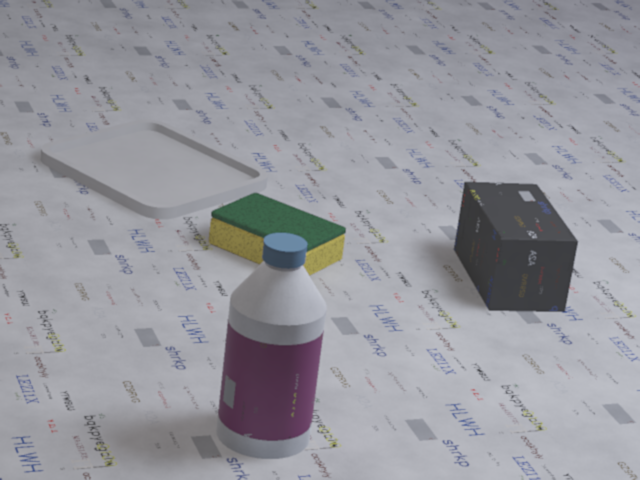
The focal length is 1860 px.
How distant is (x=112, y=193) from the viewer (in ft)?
5.511

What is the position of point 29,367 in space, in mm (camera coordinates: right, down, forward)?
(-217, 95, 1385)

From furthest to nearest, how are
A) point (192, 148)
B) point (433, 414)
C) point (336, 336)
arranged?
1. point (192, 148)
2. point (336, 336)
3. point (433, 414)

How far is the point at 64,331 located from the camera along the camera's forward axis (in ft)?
4.734

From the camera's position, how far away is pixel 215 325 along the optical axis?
58.33 inches

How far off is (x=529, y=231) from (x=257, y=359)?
14.43 inches

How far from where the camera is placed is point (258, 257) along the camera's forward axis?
1.590 m

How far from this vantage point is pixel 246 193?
172.4cm

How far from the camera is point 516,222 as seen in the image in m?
1.569

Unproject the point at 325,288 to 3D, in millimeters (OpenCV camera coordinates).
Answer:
(5, 41, 1566)

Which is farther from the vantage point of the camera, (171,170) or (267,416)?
(171,170)

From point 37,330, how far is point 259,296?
0.819 feet

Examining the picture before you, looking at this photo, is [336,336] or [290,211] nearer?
[336,336]

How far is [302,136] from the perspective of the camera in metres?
1.882

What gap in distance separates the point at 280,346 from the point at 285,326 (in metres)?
0.016

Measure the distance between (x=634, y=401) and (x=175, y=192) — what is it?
49.0 cm

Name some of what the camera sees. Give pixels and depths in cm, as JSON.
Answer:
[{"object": "box", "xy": [515, 247], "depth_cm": 154.1}, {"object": "sponge", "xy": [271, 216], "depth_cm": 161.1}]

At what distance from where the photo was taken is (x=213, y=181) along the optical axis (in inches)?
68.55
